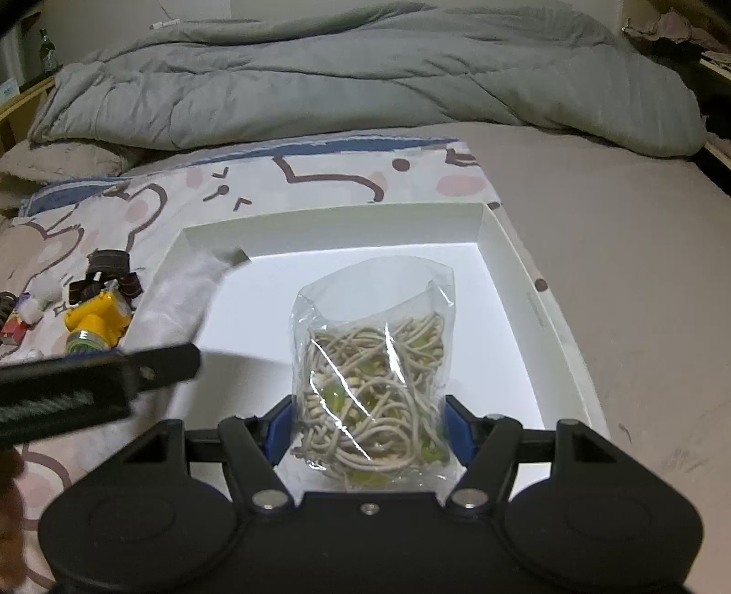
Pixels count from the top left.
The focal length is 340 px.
Prompt: In this picture, how far from the camera is point (631, 401)? Don't use digits.
Response: Twenty-four centimetres.

Prompt: How far is point (153, 438) from where the picture was taken? Don't use digits.
Response: Seven centimetres.

Prompt: What depth does the camera see point (337, 531) at? Don't use digits.
Response: Five centimetres.

Prompt: Distance of point (371, 355) from camera < 8 centimetres? Write 1 for yes and 0 for no.
Response: 0

Prompt: Is point (137, 229) nearer the camera than point (618, 288), or is it the reverse?
Response: Point (618, 288).

Prompt: So how far away from us is point (508, 359) in this picture? Don't use digits.
Response: Twenty-six centimetres.

Prompt: Between point (137, 229) and point (337, 531), how far is it? Don't use digits.
Response: Forty-nine centimetres.

